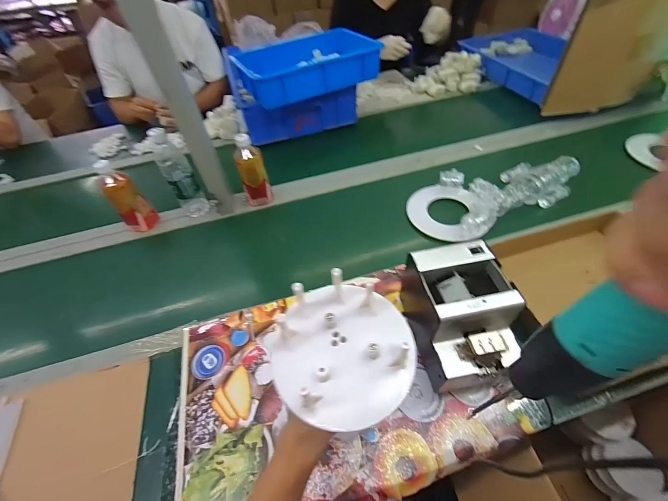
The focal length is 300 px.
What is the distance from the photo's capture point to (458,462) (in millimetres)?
422

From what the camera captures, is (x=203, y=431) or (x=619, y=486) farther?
(x=619, y=486)

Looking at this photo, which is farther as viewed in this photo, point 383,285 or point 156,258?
point 156,258

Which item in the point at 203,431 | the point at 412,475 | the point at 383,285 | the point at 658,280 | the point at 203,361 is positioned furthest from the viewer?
the point at 383,285

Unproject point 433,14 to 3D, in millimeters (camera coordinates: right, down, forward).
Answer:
(366, -874, 1103)

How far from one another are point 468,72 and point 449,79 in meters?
0.07

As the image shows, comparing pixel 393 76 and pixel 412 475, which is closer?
pixel 412 475

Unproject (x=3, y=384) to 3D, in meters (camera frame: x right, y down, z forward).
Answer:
(-0.601, 0.243, 0.537)

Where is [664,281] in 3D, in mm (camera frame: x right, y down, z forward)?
(109, 10, 99)

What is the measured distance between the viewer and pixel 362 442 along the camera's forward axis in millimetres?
441

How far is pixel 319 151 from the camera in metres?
1.24

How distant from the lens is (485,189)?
0.69 metres

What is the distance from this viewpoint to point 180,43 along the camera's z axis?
1.13 meters

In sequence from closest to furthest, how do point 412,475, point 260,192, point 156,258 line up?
1. point 412,475
2. point 260,192
3. point 156,258

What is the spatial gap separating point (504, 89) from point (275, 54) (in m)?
0.86

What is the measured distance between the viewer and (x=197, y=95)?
1213 mm

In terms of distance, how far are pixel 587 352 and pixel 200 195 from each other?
2.648 feet

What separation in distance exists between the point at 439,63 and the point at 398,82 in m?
0.17

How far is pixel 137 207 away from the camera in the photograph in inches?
28.04

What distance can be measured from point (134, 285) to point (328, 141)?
2.947 ft

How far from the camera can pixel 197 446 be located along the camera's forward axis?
450mm

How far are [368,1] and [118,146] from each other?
1.17m

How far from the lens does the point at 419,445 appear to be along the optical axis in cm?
42.6
